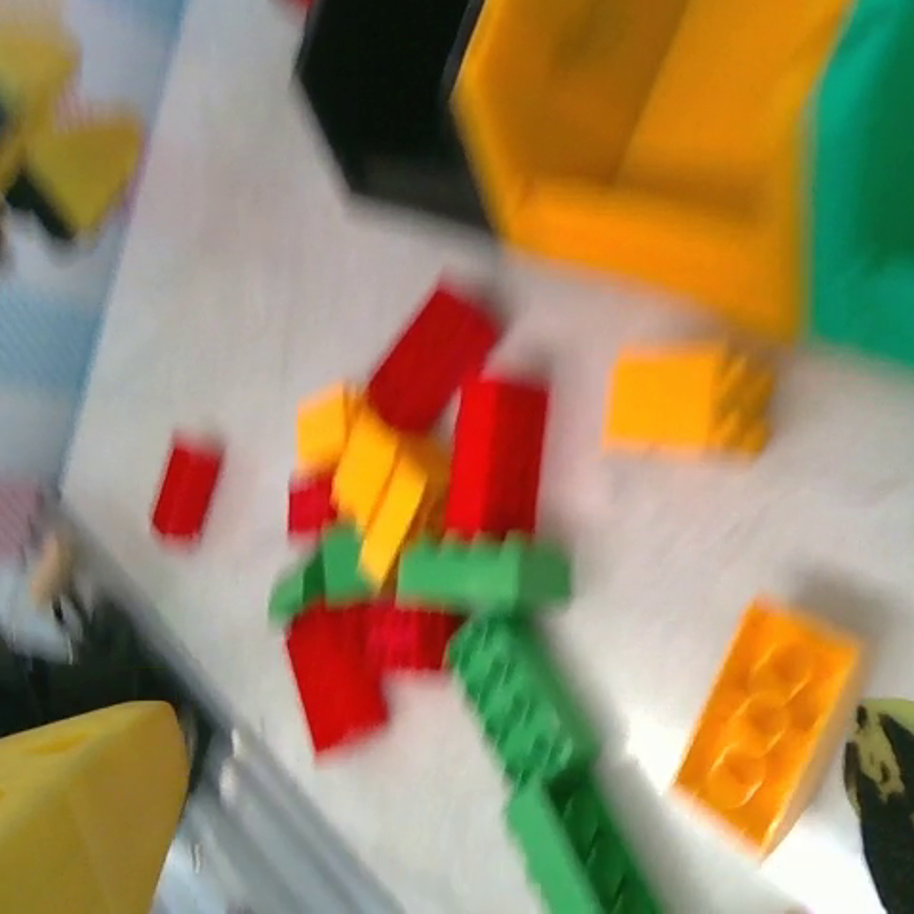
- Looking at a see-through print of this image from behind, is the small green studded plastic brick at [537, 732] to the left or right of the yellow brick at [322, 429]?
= left
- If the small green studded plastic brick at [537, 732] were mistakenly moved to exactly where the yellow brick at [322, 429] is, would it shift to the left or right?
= left
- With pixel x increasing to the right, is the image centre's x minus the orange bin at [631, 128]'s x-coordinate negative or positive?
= negative
